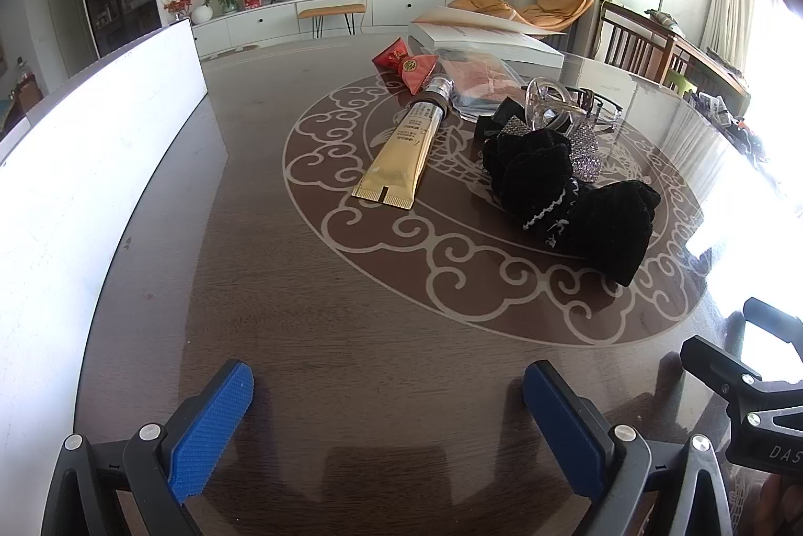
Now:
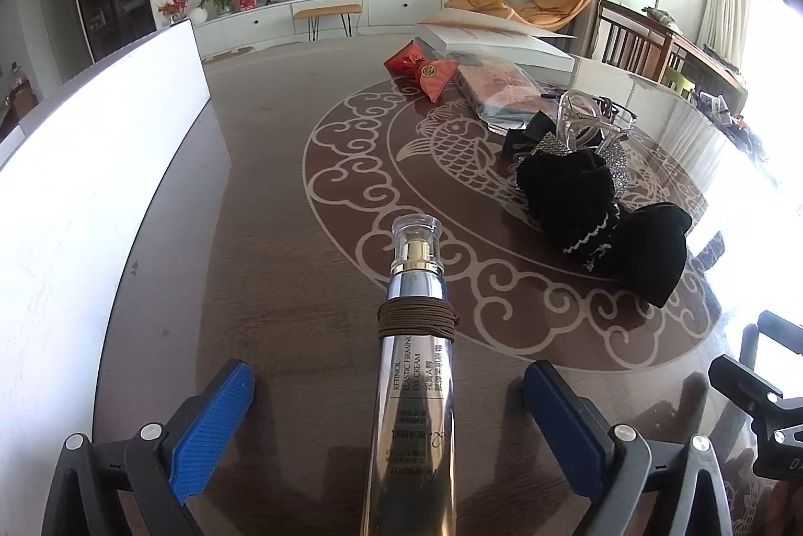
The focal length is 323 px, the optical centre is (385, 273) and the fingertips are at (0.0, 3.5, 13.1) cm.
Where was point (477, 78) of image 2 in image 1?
[458, 72]
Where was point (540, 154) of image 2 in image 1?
[503, 135]
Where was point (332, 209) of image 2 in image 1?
[305, 189]
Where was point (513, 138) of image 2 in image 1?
[483, 125]
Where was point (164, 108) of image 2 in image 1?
[162, 99]
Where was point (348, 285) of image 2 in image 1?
[312, 255]
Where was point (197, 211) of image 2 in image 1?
[187, 192]
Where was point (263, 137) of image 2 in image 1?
[251, 127]
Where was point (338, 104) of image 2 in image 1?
[323, 98]
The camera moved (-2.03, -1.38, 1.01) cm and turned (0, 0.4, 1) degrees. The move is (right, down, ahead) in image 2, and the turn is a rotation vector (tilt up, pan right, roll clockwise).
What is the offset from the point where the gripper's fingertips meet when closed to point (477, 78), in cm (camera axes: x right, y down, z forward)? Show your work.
In image 1: (458, 72)
Lens distortion: too large to triangulate
Estimated depth ≈ 25.5 cm
Right of the camera ≈ 8.6 cm
Down from the camera ≈ -18.4 cm
Offset = (right, down, depth) − fingertips = (8.6, -18.4, 25.5) − (0.0, 3.5, 13.1) = (8.6, -21.9, 12.4) cm
If I closed now, would that point be between the fingertips? no
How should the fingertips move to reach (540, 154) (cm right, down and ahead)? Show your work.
In image 1: (503, 135)
Lens distortion: too large to triangulate
Estimated depth ≈ 15.0 cm
Right of the camera ≈ 8.3 cm
Down from the camera ≈ -6.4 cm
Offset = (right, down, depth) − fingertips = (8.3, -6.4, 15.0) − (0.0, 3.5, 13.1) = (8.3, -9.9, 1.9) cm
If I closed now, would that point be between the fingertips? no
